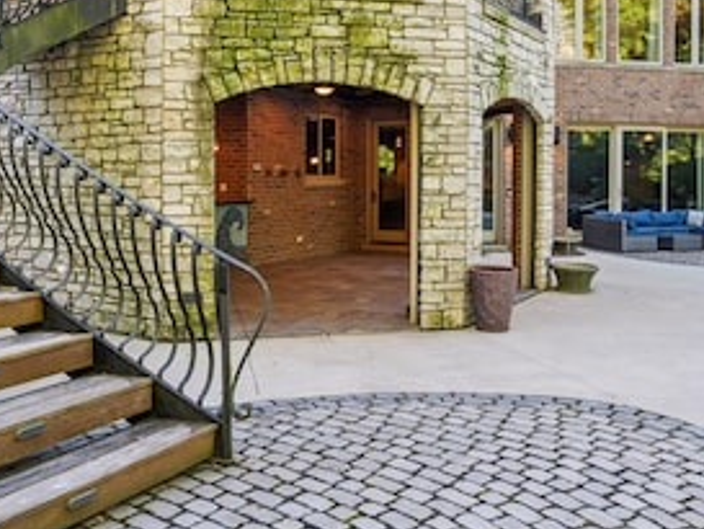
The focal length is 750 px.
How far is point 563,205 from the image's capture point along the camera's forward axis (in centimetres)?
1489

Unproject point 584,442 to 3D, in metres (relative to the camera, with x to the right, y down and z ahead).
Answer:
(1.26, 0.94, 4.28)

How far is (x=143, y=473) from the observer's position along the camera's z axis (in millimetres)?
3428

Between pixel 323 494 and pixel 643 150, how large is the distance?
44.6ft

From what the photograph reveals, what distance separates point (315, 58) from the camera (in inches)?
259

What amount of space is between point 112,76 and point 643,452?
514 centimetres

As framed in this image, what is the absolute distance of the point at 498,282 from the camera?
22.9 ft

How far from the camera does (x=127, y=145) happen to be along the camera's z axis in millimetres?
6512

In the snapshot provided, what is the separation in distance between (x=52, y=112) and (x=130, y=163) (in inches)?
49.1

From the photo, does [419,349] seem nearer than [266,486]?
No

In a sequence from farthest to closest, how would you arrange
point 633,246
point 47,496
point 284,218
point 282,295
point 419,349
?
point 633,246 > point 284,218 > point 282,295 > point 419,349 > point 47,496

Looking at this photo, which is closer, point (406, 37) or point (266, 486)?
point (266, 486)

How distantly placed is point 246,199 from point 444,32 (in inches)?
176

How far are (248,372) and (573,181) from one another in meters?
11.0

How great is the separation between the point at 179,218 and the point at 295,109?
5.55m

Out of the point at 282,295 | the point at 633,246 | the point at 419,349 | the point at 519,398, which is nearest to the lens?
the point at 519,398

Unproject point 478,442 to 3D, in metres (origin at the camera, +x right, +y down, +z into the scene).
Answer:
(0.68, 0.94, 4.24)

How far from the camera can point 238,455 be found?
13.1 feet

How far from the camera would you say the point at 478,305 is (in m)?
7.13

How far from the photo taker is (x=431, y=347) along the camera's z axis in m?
6.48

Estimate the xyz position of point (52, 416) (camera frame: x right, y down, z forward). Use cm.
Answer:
(-130, 64, 334)

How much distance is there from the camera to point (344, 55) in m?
6.64

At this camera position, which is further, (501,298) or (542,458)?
(501,298)
